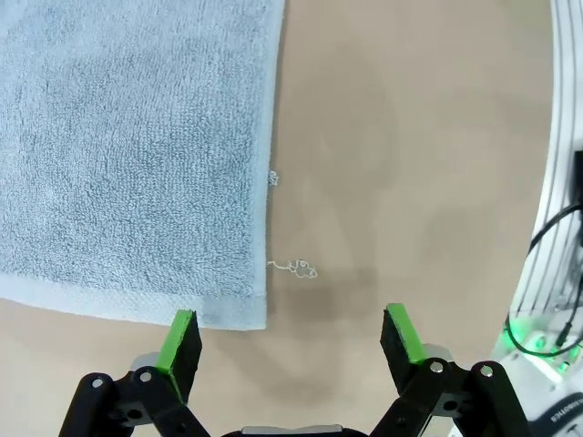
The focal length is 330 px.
Input: Let me know the depth of the tan table at [410, 182]. Answer in centimeters. Use a full sentence.
Output: Measured from the camera, the tan table at [410, 182] is 14.6 centimetres away.
Input: Roughly how far is the tan table at [410, 182] from point [538, 228] in the actual scene (centimeters)? Use a full sentence.
Output: distance from the tan table at [410, 182] to point [538, 228] is roughly 29.5 centimetres
Input: whats closer to the camera point [148, 245] or point [91, 403]
Use a full sentence.
Output: Of point [148, 245] and point [91, 403], nearest the camera position is point [91, 403].
Input: Of point [297, 121] and point [538, 228], which one is farther from the camera? Use a full sentence.
Output: Of point [538, 228] and point [297, 121], the camera is farther from point [538, 228].
Input: What is the depth value of point [61, 160] (centimeters)? Use a full sentence.
Output: The depth at point [61, 160] is 13.0 centimetres.
Input: If I'm looking through this camera, how far away is point [183, 229] (centimeters)? Use a full sentence.
Output: Point [183, 229] is at a depth of 14.5 centimetres.
Input: What depth does the camera see point [208, 126] at (centimeters)? Use a full sentence.
Output: The distance between the lens and point [208, 126] is 13.2 centimetres.
